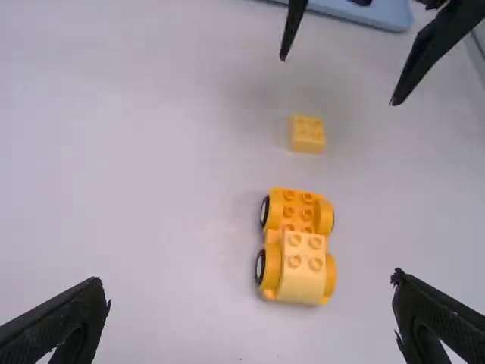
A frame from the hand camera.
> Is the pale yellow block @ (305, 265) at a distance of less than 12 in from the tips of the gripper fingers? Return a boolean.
True
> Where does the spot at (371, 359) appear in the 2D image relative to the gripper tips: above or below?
Below.
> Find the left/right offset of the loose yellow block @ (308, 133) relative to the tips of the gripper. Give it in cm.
Right 6.2 cm.
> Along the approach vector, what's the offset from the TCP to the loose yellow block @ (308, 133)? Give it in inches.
9.1 in.
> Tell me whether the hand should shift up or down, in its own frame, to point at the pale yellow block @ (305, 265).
Down.
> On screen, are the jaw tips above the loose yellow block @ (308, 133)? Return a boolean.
False.
